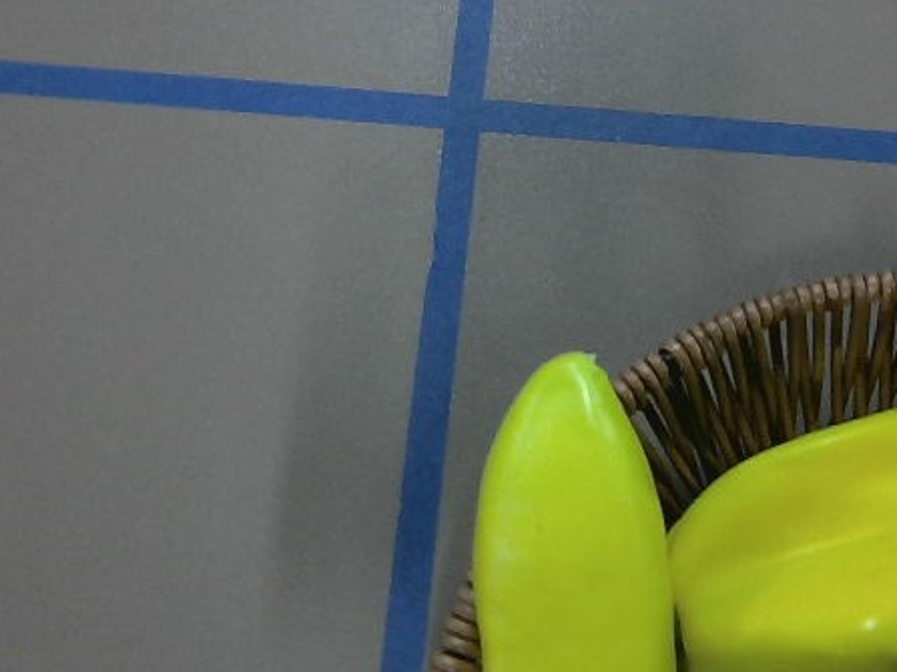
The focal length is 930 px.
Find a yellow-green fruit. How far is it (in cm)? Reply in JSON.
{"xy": [572, 586], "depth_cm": 16.3}
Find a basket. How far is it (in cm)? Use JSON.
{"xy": [803, 358], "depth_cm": 21.6}
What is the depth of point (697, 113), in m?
0.27
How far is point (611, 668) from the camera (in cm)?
16.0
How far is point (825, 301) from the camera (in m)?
0.21
